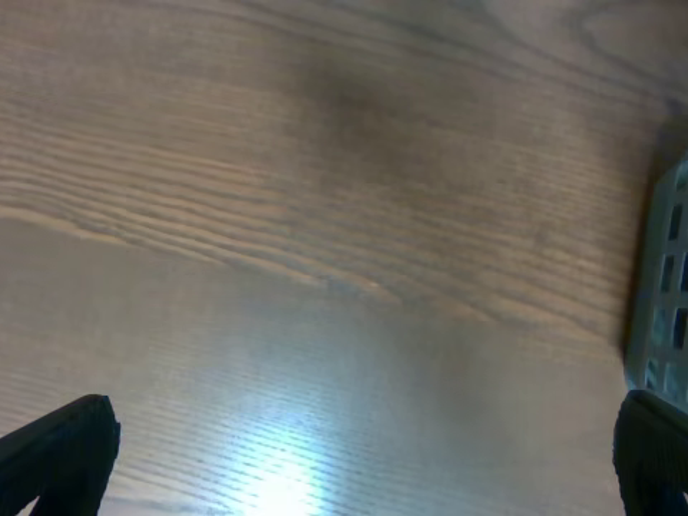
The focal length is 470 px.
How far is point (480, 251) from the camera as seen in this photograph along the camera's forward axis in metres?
0.369

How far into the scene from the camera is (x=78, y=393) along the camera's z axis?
356 mm

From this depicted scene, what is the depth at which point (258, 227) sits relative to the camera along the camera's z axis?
0.367 metres

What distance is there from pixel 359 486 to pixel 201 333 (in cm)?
16.9

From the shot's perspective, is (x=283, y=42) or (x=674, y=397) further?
(x=283, y=42)

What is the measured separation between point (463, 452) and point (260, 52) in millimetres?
356

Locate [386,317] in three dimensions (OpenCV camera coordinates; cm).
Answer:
(3.3, 4.6, 36.4)

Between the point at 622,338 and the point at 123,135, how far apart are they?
42.8 centimetres

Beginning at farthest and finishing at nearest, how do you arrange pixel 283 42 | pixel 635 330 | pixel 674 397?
pixel 283 42, pixel 635 330, pixel 674 397

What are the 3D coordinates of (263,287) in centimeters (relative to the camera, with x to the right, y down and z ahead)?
(-6.4, 2.3, 36.4)

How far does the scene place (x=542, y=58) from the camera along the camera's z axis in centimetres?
38.2

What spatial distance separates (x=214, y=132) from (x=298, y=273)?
132 mm

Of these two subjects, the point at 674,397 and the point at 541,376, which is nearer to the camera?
the point at 674,397

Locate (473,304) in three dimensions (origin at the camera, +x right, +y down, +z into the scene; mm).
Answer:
(101, 36, 365)

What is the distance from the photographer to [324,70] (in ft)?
1.242

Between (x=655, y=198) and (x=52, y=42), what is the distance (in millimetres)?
503

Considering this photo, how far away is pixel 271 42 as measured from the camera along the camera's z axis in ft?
1.246

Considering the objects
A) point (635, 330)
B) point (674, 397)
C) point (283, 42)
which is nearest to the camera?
point (674, 397)

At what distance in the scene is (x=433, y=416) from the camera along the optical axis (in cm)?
35.9

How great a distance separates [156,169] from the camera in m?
0.369

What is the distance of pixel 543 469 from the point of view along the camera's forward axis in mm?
357

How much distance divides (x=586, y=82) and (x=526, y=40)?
6.0cm
